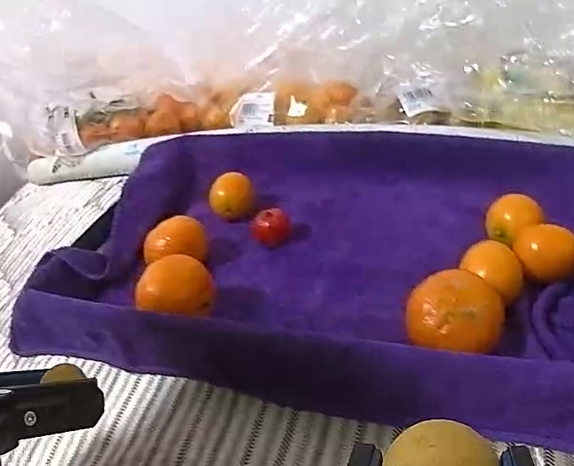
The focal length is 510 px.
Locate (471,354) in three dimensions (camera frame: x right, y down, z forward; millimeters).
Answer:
(67, 45, 176)

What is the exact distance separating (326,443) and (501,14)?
368mm

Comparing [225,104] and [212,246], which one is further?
[225,104]

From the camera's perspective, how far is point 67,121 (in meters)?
0.489

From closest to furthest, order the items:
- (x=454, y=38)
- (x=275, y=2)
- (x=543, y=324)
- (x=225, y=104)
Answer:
(x=543, y=324) < (x=454, y=38) < (x=275, y=2) < (x=225, y=104)

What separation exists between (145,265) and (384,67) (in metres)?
0.270

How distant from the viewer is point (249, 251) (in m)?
0.327

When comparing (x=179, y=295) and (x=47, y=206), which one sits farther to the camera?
(x=47, y=206)

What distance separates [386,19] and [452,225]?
0.784 ft

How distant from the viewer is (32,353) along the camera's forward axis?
0.301 metres

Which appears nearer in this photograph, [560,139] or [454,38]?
[560,139]

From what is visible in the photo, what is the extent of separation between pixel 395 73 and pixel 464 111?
0.087m

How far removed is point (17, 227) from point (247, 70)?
0.278 metres

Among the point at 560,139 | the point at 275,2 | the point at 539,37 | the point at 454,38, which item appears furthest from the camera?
the point at 275,2

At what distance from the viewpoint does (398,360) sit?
18.6cm

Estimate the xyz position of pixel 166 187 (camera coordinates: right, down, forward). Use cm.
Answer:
(-9.5, -3.7, 39.1)

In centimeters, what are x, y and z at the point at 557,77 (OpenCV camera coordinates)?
(19.7, -12.9, 34.5)

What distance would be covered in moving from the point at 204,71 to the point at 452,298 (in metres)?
0.460

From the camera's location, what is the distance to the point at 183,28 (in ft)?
1.861

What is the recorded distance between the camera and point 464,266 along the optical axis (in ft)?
0.782

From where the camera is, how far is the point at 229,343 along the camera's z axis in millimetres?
221

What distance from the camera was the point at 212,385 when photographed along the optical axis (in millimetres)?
245

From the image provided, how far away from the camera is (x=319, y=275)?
29.1cm
